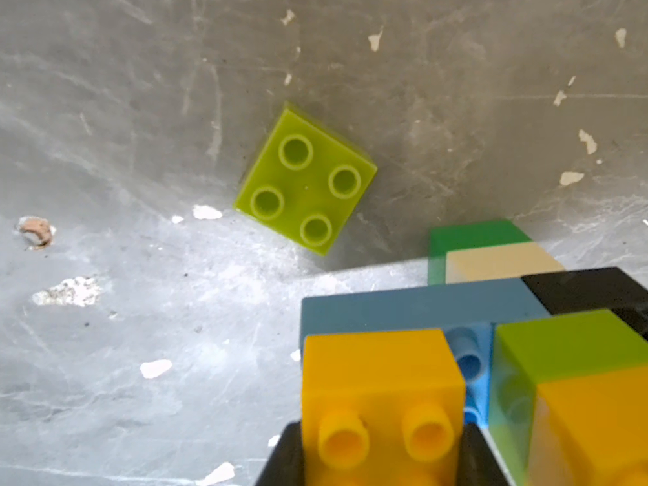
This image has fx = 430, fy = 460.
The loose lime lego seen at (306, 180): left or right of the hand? From what I can see, left.
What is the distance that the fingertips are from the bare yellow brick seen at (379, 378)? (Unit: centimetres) Distance is 2.1 cm.
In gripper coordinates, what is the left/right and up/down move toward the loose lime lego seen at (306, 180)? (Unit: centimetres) It's 1.9 cm to the left and 3.7 cm up in the gripper's frame.
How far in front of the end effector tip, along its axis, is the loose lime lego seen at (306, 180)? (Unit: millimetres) Estimated 54 mm.
